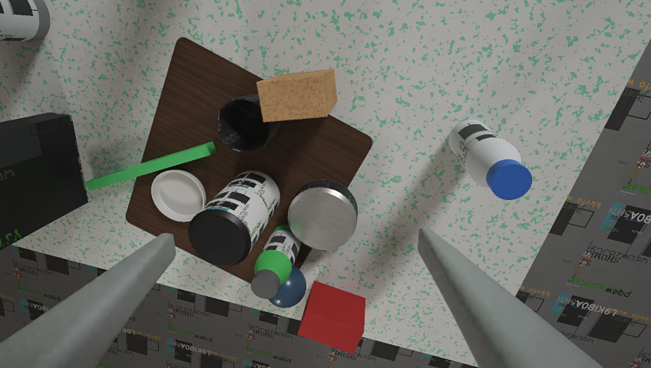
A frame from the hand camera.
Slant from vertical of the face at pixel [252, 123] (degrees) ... 90°
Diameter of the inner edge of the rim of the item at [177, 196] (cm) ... 7.0 cm
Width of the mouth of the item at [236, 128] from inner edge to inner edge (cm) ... 5.7 cm
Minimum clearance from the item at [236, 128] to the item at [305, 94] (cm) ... 0.8 cm
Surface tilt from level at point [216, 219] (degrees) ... 1°
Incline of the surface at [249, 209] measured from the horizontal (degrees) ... 90°
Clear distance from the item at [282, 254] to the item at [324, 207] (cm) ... 0.8 cm
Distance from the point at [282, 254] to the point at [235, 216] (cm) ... 9.5 cm
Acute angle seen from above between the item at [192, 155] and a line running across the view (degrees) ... 18°
